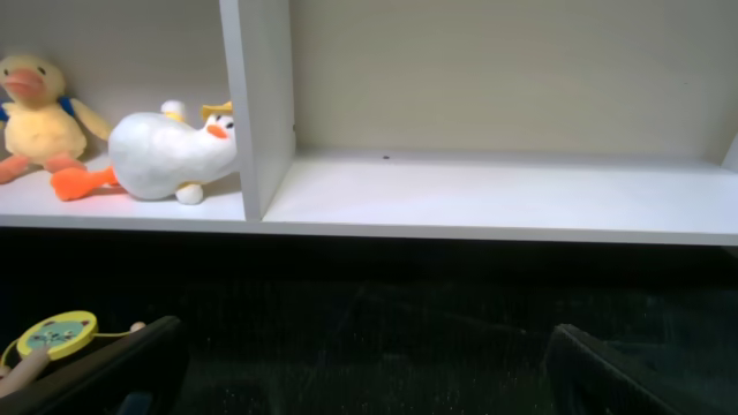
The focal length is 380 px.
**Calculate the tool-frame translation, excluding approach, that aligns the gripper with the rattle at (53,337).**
24.7 cm left, 15.1 cm down.

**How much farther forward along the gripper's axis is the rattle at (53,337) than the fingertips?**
13.3 cm.

